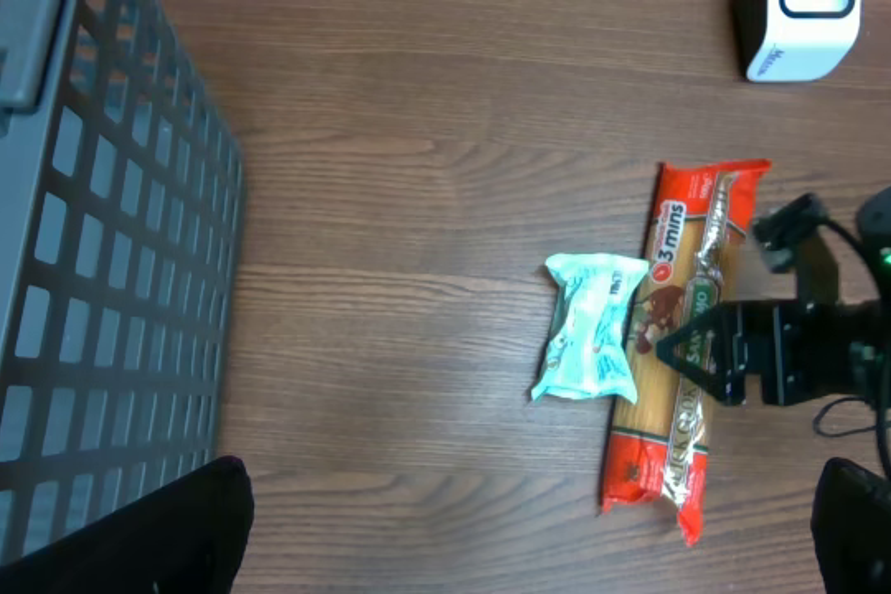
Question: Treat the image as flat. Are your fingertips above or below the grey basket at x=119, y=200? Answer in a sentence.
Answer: The fingertips appear below the grey basket at x=119, y=200 in the image.

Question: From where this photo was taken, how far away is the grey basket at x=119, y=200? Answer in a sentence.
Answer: Seen from the camera, the grey basket lies at a depth of 25.6 centimetres.

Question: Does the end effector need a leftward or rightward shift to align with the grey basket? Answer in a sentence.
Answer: In the photo, the grey basket is found to the left of the gripper.

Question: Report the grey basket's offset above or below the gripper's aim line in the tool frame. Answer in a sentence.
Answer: The up/down move of the end effector in its own frame that lines it up with the grey basket is 0.2 centimetres up.

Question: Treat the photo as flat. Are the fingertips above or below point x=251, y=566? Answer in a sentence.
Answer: In the photo, the fingertips are above point x=251, y=566.

